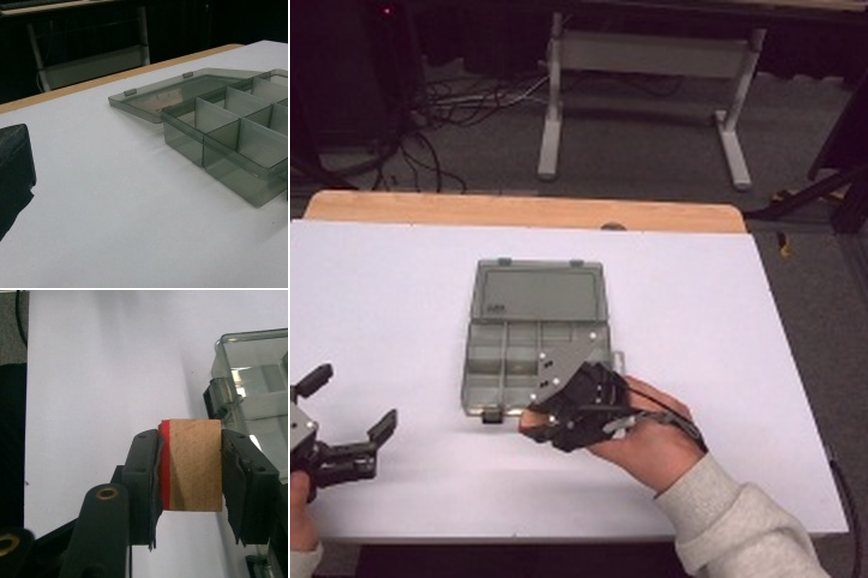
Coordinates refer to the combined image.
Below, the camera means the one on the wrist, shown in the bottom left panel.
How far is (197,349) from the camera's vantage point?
0.724ft

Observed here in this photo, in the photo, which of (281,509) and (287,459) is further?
(287,459)

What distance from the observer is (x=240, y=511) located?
0.234 feet

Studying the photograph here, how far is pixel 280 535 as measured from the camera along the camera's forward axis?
0.065 m

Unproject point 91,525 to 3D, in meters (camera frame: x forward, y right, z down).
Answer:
(0.056, -0.011, 0.019)

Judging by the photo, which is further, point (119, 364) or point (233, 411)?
point (119, 364)

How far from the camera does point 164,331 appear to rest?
0.227 metres

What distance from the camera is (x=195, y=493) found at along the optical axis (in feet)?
0.272

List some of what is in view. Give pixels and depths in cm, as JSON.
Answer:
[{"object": "wooden block", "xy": [194, 465], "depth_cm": 8.3}]

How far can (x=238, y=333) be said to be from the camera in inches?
6.93

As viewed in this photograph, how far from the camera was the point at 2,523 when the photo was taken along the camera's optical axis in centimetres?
25.4

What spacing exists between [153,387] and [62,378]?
0.073m

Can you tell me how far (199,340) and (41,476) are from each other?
0.167 metres

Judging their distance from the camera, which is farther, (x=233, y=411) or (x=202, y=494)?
(x=233, y=411)

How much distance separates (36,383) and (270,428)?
0.187 meters

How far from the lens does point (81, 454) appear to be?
19.4cm

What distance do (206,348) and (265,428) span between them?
8.5cm

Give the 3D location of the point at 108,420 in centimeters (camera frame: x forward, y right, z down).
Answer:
(20.2, -2.6, -1.1)
